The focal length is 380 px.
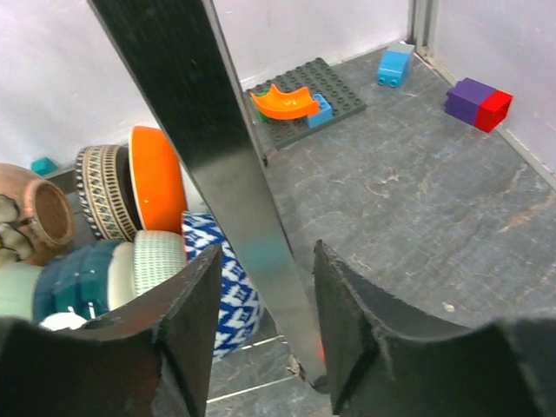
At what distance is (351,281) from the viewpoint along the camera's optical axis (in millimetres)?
101

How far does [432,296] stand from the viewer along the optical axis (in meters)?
0.333

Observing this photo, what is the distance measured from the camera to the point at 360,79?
1.715 feet

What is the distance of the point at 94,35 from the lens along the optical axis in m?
0.458

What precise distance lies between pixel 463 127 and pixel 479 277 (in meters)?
0.189

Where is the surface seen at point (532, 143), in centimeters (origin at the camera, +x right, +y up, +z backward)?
(28.2, 7.2, -41.7)

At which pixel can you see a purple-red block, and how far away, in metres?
(477, 103), 0.411 metres

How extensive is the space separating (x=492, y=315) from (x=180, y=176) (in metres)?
0.287

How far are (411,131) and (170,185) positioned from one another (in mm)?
292

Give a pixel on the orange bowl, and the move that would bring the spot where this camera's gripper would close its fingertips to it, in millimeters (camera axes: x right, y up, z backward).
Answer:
(158, 178), offset (-94, 42, -158)

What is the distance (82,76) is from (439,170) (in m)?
0.461

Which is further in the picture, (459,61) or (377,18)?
(377,18)

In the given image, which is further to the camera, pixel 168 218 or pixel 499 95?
pixel 499 95

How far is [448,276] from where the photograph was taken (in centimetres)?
34.1

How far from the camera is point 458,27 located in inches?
18.92

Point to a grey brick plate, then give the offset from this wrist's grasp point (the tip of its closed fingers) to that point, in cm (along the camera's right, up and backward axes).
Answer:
[315,87], offset (5.5, 18.3, -36.4)

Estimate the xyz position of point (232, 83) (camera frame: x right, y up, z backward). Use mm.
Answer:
(-10, 27, -82)

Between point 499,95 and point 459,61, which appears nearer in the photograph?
point 499,95

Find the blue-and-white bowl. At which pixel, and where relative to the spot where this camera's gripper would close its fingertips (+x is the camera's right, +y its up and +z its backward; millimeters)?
[240,304], offset (-20, -44, -91)

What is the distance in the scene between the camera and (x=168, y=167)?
12.34 inches

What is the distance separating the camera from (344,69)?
1.778 ft
